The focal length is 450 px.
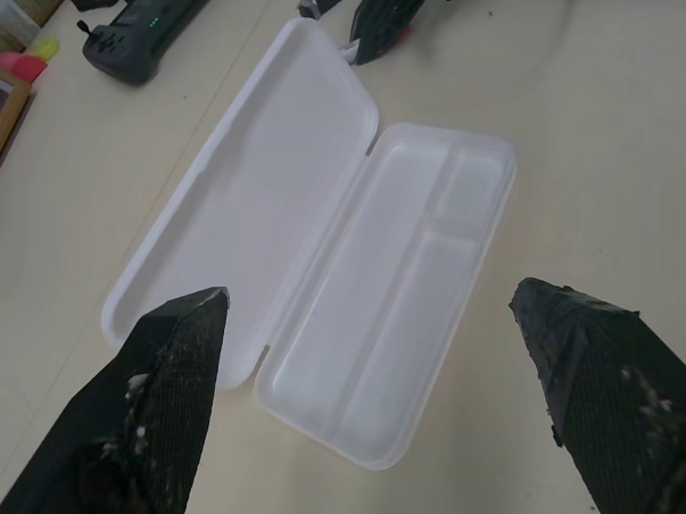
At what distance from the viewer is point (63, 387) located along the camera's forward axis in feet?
1.03

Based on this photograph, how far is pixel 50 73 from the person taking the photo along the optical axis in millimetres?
559

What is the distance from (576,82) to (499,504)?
9.76 inches

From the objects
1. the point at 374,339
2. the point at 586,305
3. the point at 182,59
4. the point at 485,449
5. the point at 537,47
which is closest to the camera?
the point at 586,305

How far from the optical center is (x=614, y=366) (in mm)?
68

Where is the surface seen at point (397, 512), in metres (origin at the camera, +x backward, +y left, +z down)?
(-0.215, -0.026, 0.122)

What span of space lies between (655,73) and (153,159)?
14.75 inches

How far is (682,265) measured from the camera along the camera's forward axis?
8.76 inches

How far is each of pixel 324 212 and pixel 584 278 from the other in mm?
146

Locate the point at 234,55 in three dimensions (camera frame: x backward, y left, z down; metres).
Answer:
(-0.431, 0.102, -0.191)

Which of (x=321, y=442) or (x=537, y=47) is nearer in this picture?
(x=321, y=442)

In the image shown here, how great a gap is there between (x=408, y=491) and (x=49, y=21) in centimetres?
75.3

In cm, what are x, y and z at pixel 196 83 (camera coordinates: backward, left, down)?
(-43.0, 13.9, -16.5)

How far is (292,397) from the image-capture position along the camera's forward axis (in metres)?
0.25

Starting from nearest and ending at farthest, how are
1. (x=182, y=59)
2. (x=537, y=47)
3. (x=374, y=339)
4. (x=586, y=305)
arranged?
(x=586, y=305), (x=374, y=339), (x=537, y=47), (x=182, y=59)

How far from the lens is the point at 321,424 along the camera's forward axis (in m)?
0.24

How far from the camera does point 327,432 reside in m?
0.24

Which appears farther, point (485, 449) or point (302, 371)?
point (302, 371)

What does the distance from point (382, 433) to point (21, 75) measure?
0.62 metres

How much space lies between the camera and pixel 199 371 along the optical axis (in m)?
0.08

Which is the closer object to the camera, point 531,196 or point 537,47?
point 531,196

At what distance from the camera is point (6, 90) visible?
52.3 centimetres

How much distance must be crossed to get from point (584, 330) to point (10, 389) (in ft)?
1.29
